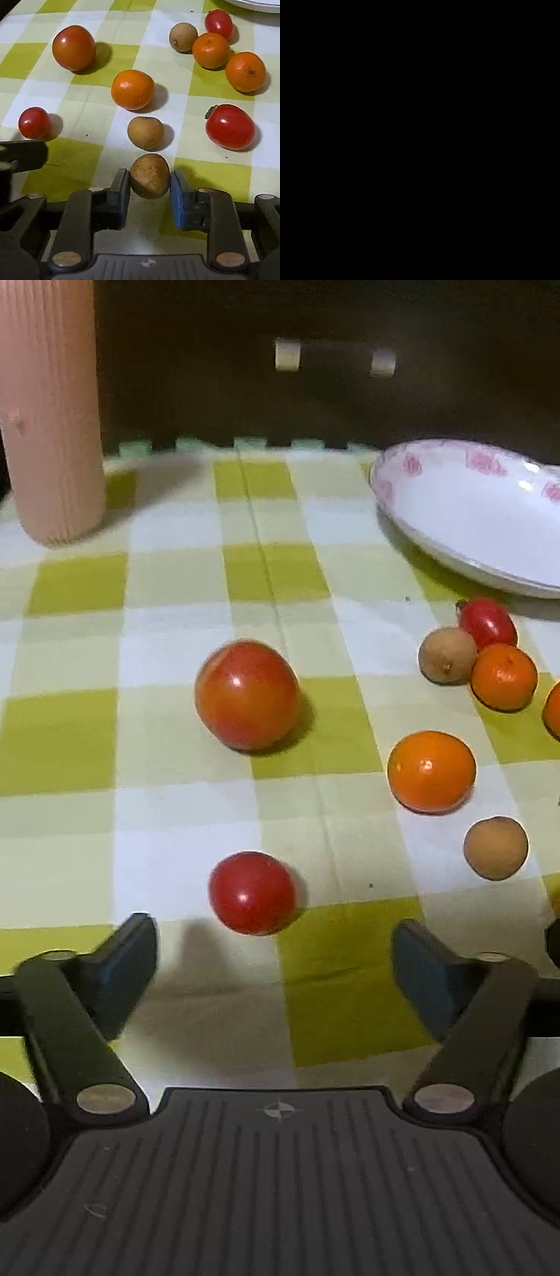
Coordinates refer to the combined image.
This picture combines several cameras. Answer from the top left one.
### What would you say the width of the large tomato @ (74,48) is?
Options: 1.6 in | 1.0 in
1.6 in

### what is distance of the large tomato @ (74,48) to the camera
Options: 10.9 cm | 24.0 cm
24.0 cm

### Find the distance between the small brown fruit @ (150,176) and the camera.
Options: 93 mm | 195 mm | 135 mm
135 mm

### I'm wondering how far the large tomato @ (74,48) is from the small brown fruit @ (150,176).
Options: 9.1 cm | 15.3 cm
15.3 cm

